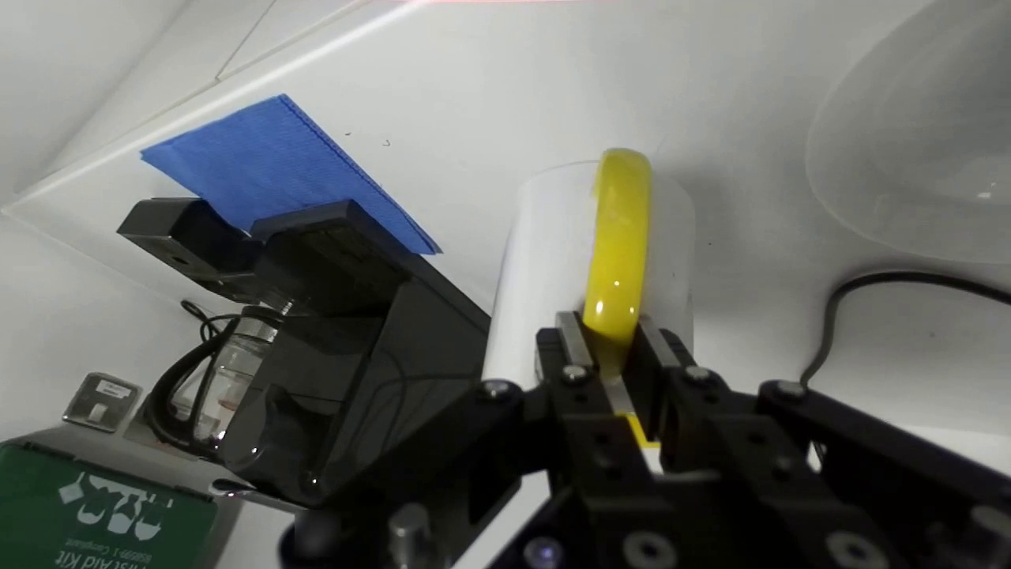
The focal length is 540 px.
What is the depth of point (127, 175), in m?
0.583
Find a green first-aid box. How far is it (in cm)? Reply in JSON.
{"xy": [89, 518], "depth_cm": 82.5}
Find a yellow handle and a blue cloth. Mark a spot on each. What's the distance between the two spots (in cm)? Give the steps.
Yellow handle: pixel (622, 186), depth ~ 16.3 cm
Blue cloth: pixel (261, 163), depth ~ 47.2 cm
Offset in the image plane ~ 25.5 cm
Depth offset = 47.2 - 16.3 = 30.9 cm
Distance = sqrt(offset in the image plane**2 + depth offset**2) = sqrt(25.5**2 + 30.9**2) = 40.1 cm
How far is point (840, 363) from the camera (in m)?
0.477
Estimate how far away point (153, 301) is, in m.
1.003
